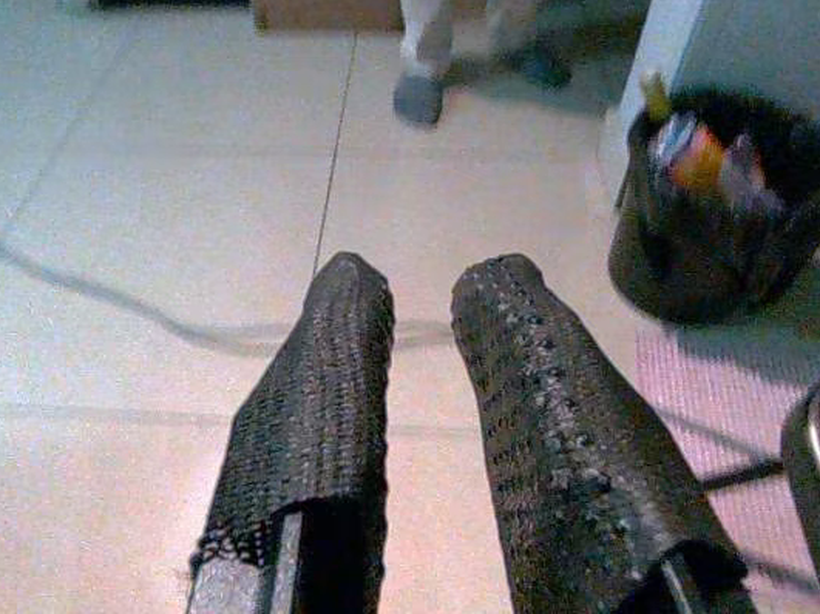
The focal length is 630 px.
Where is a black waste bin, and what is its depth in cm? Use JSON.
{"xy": [728, 219], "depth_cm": 77.3}
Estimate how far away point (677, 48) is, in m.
0.91
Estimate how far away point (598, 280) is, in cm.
97.3
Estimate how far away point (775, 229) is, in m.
0.78
